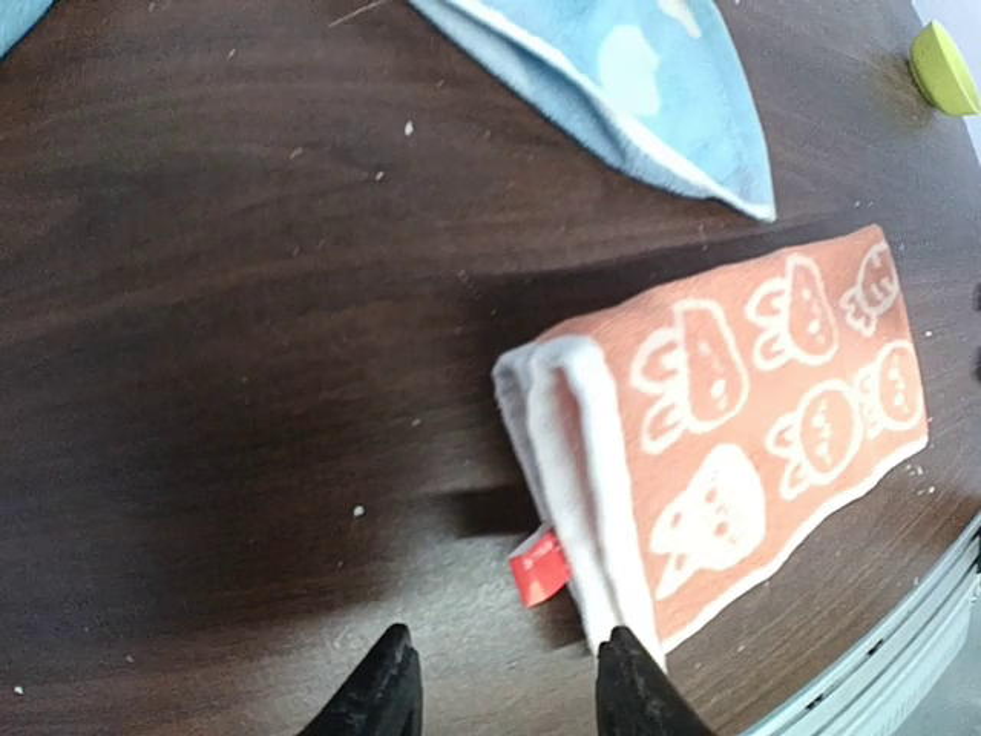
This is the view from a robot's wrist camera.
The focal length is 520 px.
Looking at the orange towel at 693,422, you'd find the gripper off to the left in this shot.
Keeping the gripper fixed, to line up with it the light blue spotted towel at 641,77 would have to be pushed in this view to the left.
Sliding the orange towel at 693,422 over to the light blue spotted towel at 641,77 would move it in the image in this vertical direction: up.
